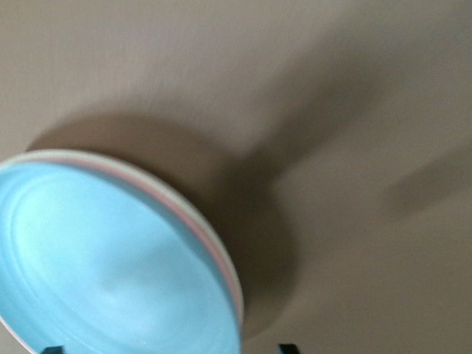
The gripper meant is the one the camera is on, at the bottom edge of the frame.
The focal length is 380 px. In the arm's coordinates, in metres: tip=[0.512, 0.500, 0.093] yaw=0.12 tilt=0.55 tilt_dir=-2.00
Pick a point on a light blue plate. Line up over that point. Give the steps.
Light blue plate: at (86, 266)
Going straight down, the gripper lands at: (223, 232)
Offset right in the image ~ -0.092 m
Offset up in the image ~ -0.034 m
Image right, in the arm's axes = (cos(yaw), sin(yaw)) = (cos(0.12), sin(0.12)) = (0.993, 0.120)
Image up, in the arm's axes = (-sin(yaw), cos(yaw)) = (-0.120, 0.993)
Move = offset right * image right + offset up * image up = -0.092 * (0.993, 0.120) + (-0.034) * (-0.120, 0.993) = (-0.087, -0.045) m
Target = tip + move = (0.512, 0.500) + (-0.087, -0.045) = (0.425, 0.455) m
Length of the move = sqrt((-0.087)**2 + (-0.045)**2) = 0.098 m
Lined up already (within 0.02 m)? 0.098 >= 0.02, so no
